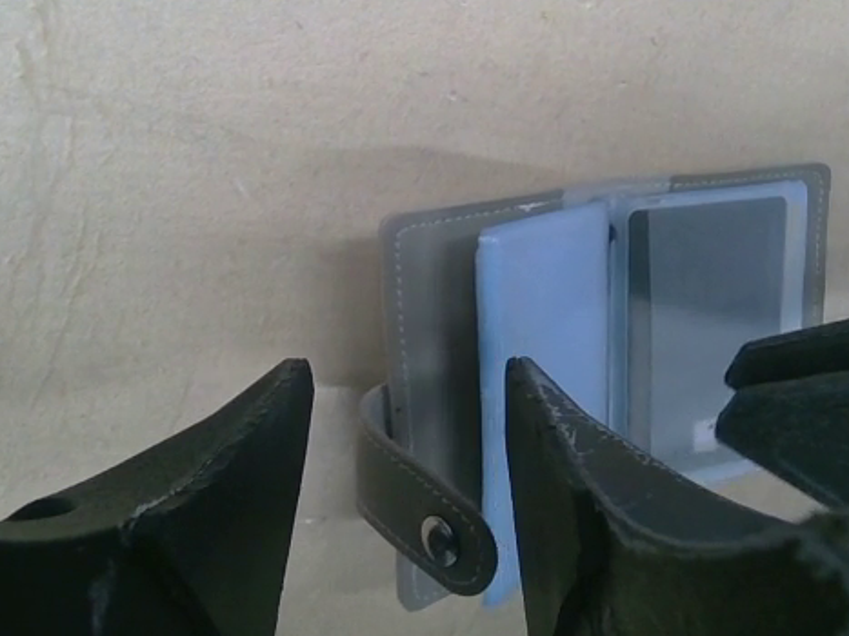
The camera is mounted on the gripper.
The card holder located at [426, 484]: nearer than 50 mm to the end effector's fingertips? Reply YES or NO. YES
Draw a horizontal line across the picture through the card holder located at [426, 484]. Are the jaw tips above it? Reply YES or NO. YES
